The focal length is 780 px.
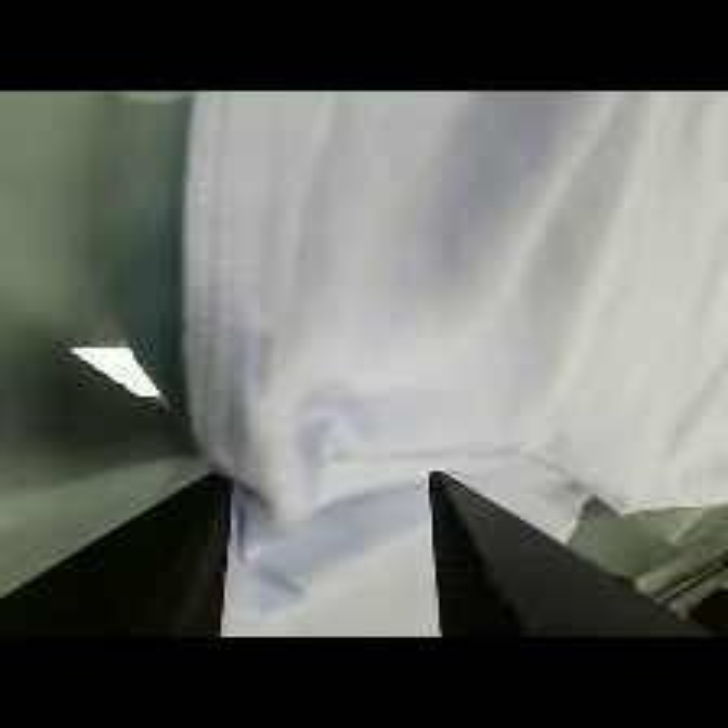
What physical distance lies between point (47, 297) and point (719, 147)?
0.18 m

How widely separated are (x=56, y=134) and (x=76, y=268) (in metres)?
0.02

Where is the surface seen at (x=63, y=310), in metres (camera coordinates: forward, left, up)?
(0.123, 0.044, 0.010)

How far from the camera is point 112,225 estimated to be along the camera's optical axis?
119 mm

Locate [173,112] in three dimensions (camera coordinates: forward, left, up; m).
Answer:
(0.115, 0.024, 0.039)

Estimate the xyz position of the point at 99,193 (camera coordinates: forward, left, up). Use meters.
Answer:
(0.115, 0.035, 0.027)

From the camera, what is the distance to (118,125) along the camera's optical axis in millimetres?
111

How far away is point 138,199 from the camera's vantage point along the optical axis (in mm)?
119

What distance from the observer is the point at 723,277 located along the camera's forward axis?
10.48 inches

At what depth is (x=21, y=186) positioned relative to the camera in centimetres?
10.8

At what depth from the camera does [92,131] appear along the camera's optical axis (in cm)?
10.9

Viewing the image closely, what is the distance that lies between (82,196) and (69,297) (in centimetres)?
1.7

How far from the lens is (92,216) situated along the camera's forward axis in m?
0.12

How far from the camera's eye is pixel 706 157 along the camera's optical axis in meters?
0.21

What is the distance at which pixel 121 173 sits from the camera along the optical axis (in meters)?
0.12
